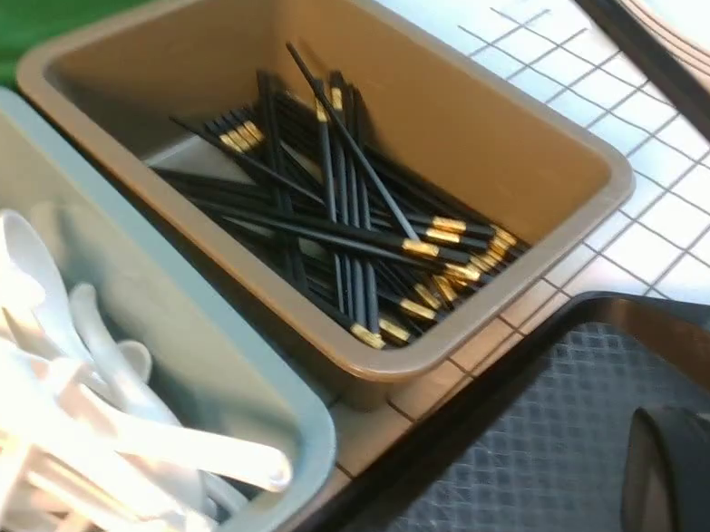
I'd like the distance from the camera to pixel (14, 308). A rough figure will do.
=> 367 mm
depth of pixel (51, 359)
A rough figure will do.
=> 370 mm
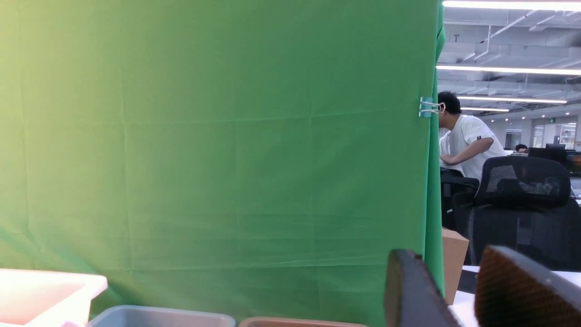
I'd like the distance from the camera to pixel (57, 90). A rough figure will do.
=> 674 mm
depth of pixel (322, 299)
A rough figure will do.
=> 707 mm
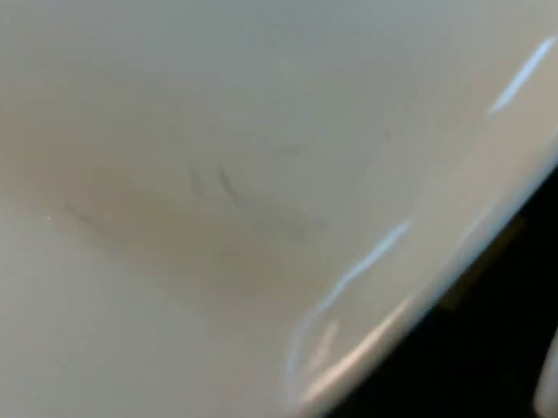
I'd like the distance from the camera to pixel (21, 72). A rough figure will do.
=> 105 mm
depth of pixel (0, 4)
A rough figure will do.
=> 104 mm
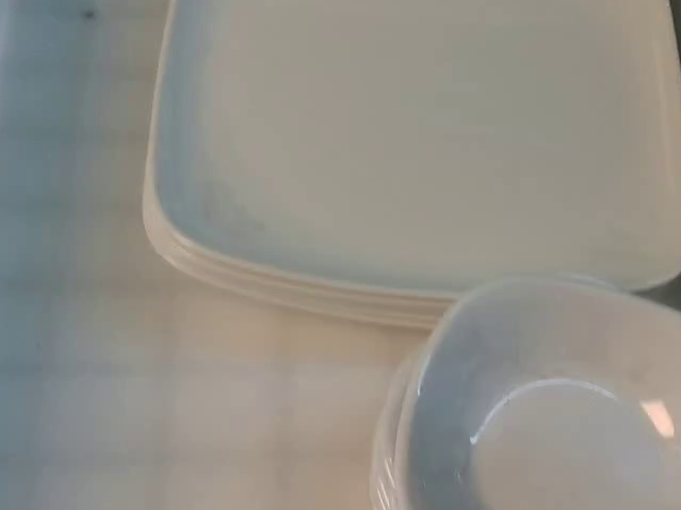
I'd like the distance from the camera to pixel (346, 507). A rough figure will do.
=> 386 mm
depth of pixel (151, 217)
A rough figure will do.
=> 388 mm
